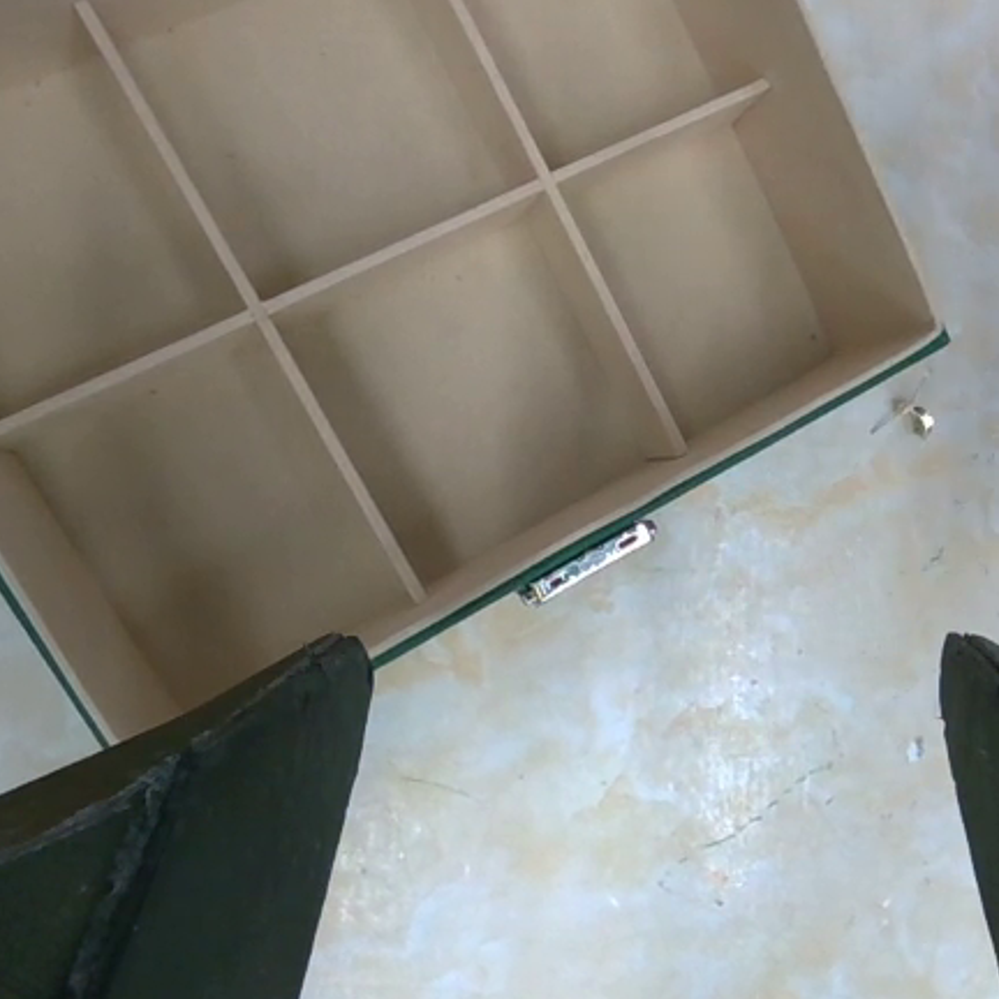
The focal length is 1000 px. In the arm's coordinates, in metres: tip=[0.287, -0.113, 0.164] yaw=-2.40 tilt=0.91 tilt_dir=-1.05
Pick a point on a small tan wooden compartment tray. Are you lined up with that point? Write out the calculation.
Small tan wooden compartment tray: pixel (241, 433)
Spot straight below the gripper: (512, 597)
Offset right in the picture ≈ -0.073 m
Offset up in the picture ≈ 0.046 m
Picture right, in the arm's axes = (cos(yaw), sin(yaw)) = (cos(-2.40), sin(-2.40)) = (-0.737, -0.675)
Picture up, in the arm's axes = (-sin(yaw), cos(yaw)) = (0.675, -0.737)
Move = offset right × picture right + offset up × picture up = -0.073 × (-0.737, -0.675) + 0.046 × (0.675, -0.737) = (0.085, 0.015) m
New position = tip + move = (0.287, -0.113) + (0.085, 0.015) = (0.372, -0.098) m
Length of the move = √(0.085² + 0.015²) = 0.086 m
Lined up (within 0.02 m)? 0.086 ≥ 0.02, so no
